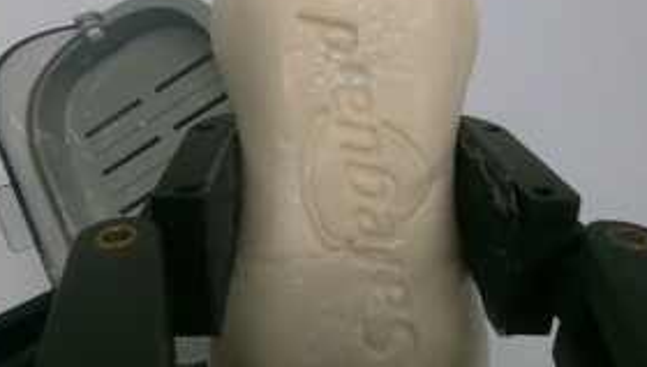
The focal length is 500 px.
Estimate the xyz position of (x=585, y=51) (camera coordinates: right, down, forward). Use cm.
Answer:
(11.9, -6.0, 22.7)

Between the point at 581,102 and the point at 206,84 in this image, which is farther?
the point at 581,102

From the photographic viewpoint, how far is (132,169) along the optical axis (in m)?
0.173

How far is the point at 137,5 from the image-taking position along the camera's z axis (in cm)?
16.7

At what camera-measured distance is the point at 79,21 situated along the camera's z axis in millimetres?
164

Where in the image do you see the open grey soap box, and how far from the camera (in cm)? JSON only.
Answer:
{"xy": [93, 137], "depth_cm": 17.5}

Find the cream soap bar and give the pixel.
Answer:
(347, 190)

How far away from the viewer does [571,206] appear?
0.070 metres

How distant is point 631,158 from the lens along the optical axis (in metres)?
0.216

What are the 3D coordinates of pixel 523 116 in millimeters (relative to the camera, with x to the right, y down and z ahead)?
(87, -29, 218)

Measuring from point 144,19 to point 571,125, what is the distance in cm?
18.0

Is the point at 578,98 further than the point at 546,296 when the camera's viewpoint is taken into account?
Yes

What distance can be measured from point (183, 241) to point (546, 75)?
20.0 centimetres

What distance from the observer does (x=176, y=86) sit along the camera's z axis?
17.3 centimetres

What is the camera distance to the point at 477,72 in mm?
221

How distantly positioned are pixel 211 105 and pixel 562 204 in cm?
12.7

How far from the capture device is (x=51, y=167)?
0.550 ft

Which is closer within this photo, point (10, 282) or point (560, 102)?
point (10, 282)
